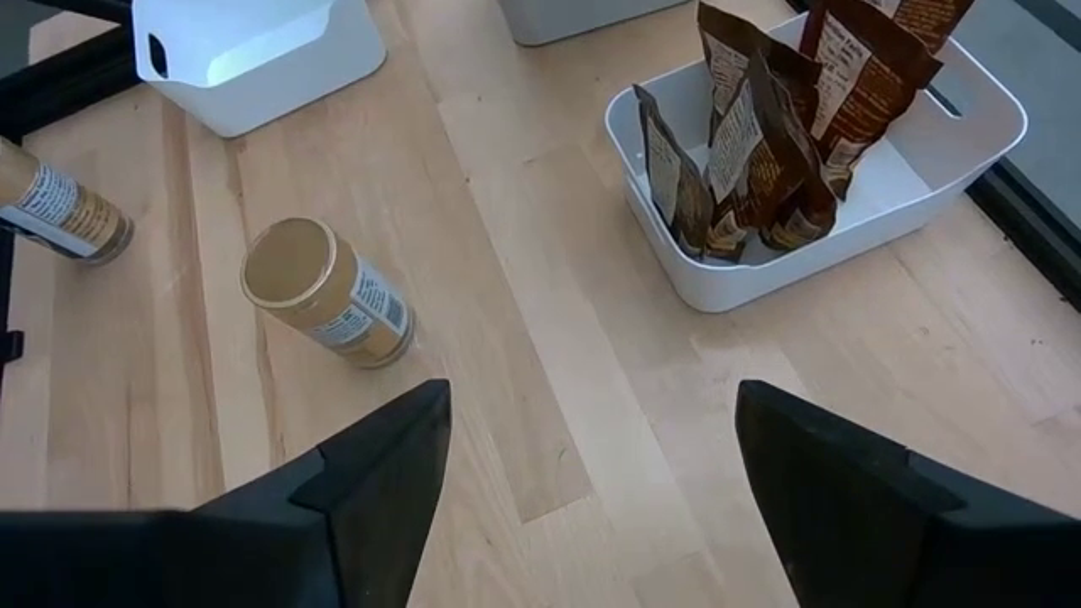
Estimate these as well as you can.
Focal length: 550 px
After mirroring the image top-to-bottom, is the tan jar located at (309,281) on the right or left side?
Left

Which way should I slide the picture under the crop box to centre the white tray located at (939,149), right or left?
Left

